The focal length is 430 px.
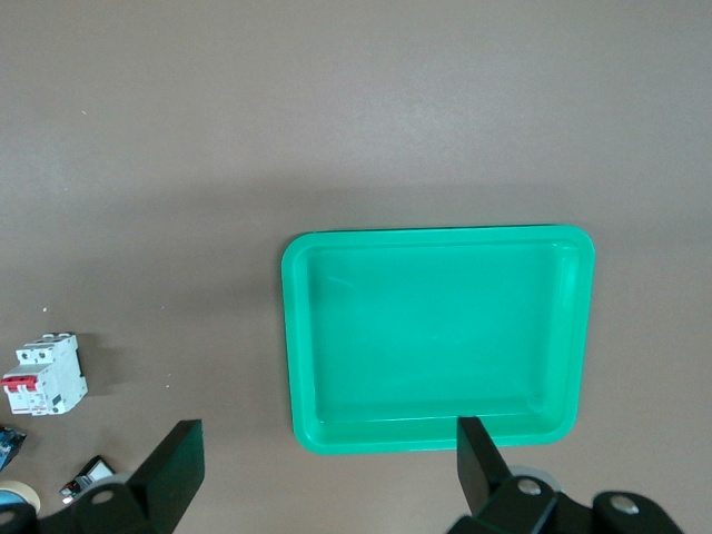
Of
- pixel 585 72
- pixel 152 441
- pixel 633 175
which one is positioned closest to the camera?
pixel 585 72

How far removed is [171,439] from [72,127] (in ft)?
1.38

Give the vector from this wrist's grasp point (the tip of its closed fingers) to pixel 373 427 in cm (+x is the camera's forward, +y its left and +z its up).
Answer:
(35.4, -2.8, -13.2)

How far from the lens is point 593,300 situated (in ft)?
1.62

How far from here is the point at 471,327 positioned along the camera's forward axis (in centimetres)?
49.8

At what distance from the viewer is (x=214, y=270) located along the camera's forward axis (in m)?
0.47

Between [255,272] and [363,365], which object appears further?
[363,365]

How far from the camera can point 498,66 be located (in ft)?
1.40

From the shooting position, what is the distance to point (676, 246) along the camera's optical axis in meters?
0.48

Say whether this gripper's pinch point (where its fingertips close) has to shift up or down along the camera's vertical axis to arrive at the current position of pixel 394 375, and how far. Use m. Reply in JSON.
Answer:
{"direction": "down", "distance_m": 0.067}

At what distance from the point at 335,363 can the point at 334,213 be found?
17.6 cm

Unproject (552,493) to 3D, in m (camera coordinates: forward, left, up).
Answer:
(0.102, -0.046, -0.054)

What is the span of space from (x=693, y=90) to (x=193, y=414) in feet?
2.15

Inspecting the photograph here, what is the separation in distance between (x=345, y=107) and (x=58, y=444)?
0.52 m

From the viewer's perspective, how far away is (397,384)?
1.684 ft

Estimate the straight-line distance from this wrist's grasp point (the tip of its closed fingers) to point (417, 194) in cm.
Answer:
33.2

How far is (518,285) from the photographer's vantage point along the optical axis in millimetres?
487

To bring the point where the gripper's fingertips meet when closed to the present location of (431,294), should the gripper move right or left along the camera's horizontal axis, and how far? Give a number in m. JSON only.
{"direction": "right", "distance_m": 0.092}

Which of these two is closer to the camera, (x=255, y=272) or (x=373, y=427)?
(x=255, y=272)

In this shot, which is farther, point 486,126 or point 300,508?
point 300,508

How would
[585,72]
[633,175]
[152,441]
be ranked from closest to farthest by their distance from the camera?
[585,72] < [633,175] < [152,441]

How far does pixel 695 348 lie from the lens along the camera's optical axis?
0.52m

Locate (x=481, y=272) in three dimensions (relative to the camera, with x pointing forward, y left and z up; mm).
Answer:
(481, -137, -4)

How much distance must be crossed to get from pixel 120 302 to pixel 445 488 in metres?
0.46

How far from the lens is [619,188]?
46.3 centimetres

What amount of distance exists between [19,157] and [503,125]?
0.49 meters

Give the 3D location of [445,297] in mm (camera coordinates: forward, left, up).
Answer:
(488, -98, -33)
